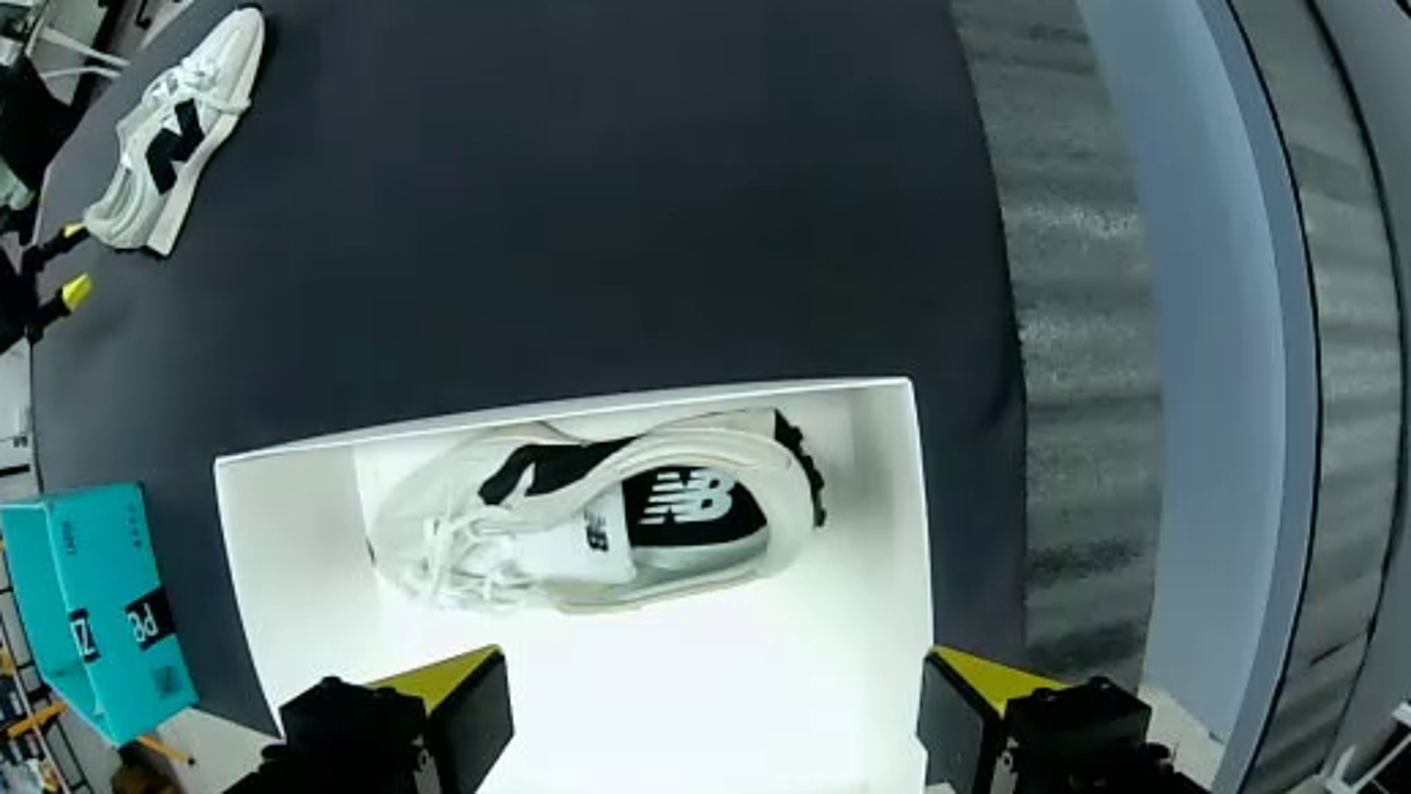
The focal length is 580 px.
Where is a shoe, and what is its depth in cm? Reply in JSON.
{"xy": [533, 514], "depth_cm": 29.2}
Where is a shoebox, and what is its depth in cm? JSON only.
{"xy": [708, 768], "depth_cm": 37.9}
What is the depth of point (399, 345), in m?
0.372
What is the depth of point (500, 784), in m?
0.397
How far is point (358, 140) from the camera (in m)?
0.360
